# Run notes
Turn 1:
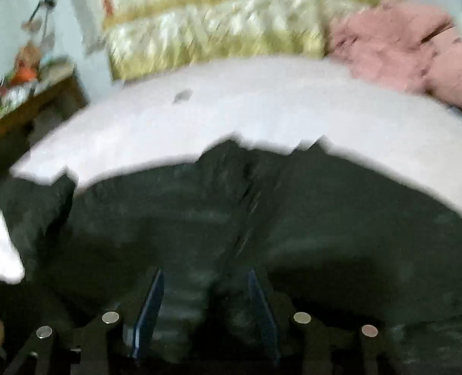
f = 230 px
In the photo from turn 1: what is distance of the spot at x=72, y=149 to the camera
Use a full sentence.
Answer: The spot at x=72, y=149 appears at a camera distance of 21.0 inches.
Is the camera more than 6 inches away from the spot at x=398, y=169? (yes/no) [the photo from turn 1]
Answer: yes
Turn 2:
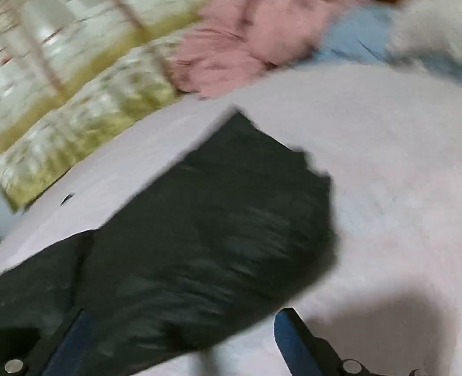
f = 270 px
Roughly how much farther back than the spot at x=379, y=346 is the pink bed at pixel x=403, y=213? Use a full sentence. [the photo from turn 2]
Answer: Along the optical axis, the pink bed at pixel x=403, y=213 is offset behind the spot at x=379, y=346 by 2.8 inches.
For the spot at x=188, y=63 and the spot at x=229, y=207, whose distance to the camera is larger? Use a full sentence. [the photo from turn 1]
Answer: Between the spot at x=188, y=63 and the spot at x=229, y=207, the one lying at greater depth is the spot at x=188, y=63.
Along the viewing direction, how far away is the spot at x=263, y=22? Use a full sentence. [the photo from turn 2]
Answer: Looking through the camera, the spot at x=263, y=22 is about 29.7 inches away.
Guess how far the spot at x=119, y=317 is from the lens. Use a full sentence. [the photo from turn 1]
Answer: Seen from the camera, the spot at x=119, y=317 lies at a depth of 2.7 inches.
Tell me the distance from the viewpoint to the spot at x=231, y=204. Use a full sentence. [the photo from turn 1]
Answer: In camera coordinates, the spot at x=231, y=204 has a depth of 9.9 inches.
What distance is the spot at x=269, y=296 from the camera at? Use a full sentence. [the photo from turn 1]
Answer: In camera coordinates, the spot at x=269, y=296 has a depth of 3.5 inches.
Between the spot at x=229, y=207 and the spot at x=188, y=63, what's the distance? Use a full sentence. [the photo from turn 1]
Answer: Between the spot at x=229, y=207 and the spot at x=188, y=63, the distance is 43.7 inches.
